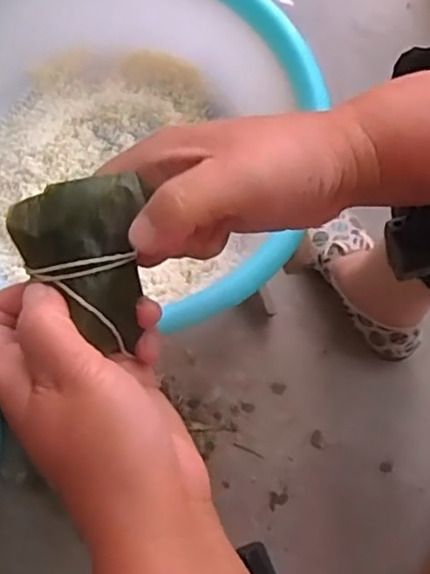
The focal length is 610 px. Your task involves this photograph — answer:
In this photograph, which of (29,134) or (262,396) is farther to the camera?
(262,396)

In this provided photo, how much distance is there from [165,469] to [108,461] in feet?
0.078

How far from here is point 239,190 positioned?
0.251 metres

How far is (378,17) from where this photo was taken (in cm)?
95.6

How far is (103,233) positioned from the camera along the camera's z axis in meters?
0.258

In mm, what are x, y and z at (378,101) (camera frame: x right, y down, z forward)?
(76, -87, 294)

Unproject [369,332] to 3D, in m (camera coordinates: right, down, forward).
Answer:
(0.191, 0.058, 0.781)

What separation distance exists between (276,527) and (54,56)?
0.593 m

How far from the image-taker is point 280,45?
0.542 meters

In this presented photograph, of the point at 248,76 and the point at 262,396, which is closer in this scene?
the point at 248,76

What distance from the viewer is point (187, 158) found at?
269 mm

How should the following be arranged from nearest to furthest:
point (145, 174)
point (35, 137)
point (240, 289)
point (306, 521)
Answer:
point (145, 174) < point (240, 289) < point (35, 137) < point (306, 521)

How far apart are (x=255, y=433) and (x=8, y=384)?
566mm

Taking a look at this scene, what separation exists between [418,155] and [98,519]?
21.0cm

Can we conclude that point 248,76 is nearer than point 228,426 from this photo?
Yes

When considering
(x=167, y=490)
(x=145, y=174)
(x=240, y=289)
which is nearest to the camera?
(x=167, y=490)

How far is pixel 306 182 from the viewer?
0.265m

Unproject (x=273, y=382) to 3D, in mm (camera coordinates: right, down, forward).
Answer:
(74, 124, 794)

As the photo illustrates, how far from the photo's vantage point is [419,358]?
2.683ft

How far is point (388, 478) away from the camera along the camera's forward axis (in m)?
0.781

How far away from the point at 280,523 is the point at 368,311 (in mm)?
280

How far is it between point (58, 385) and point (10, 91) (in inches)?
17.69

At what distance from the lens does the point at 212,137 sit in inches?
10.63
